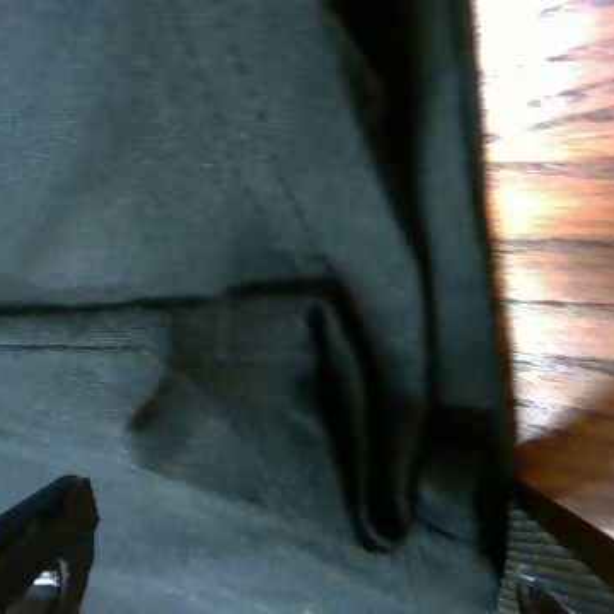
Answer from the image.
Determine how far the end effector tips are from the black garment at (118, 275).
0.053 meters
